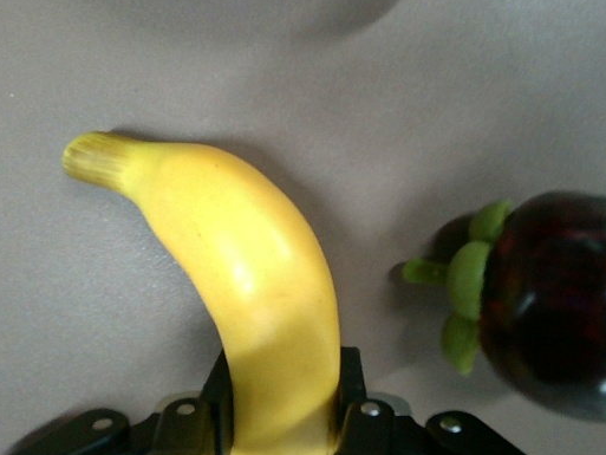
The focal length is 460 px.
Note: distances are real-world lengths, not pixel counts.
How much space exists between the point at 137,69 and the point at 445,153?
0.359 feet

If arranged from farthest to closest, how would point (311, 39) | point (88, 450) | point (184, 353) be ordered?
point (184, 353) → point (311, 39) → point (88, 450)

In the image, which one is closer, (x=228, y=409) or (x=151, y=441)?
(x=151, y=441)

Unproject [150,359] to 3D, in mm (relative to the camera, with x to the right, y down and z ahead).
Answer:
(-57, 50, 175)

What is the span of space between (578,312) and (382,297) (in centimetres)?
6.8

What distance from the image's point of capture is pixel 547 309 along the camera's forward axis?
0.363ft

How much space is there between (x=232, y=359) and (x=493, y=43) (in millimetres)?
131

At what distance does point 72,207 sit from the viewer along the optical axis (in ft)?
0.547

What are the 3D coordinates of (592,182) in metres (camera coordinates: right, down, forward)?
(0.099, -0.015, 0.153)

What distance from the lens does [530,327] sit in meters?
0.113

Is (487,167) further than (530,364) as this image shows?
Yes

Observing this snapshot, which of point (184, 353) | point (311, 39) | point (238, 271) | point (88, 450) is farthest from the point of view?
point (184, 353)

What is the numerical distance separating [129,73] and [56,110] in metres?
0.030

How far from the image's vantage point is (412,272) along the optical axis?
0.154 meters

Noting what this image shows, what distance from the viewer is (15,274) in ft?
0.566

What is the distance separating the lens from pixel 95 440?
0.106m

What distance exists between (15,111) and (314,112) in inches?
4.14

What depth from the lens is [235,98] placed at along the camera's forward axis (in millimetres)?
156

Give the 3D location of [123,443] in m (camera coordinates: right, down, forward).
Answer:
(-0.043, 0.052, 0.112)

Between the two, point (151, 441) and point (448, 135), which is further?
point (448, 135)

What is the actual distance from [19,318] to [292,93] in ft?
0.432

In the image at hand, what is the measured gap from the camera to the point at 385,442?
10.2cm

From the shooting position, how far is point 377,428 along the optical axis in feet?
0.363
